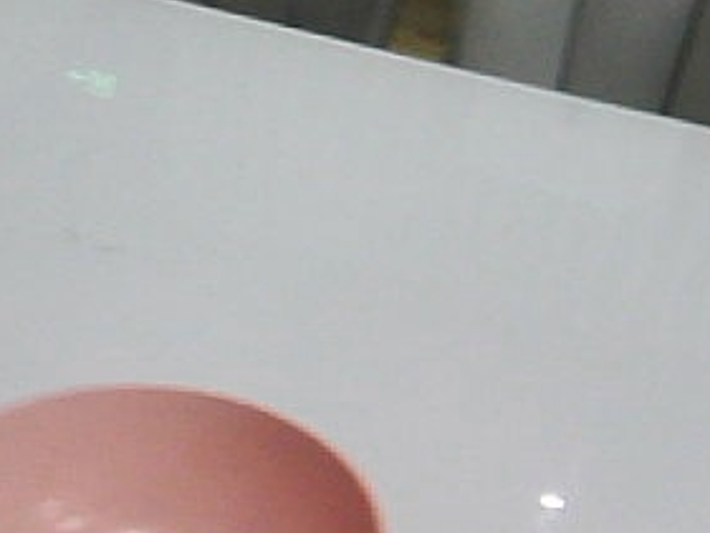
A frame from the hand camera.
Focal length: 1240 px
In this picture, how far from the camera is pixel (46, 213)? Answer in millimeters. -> Pixel (46, 213) sits about 623 millimeters away.
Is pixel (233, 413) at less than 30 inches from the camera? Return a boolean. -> True
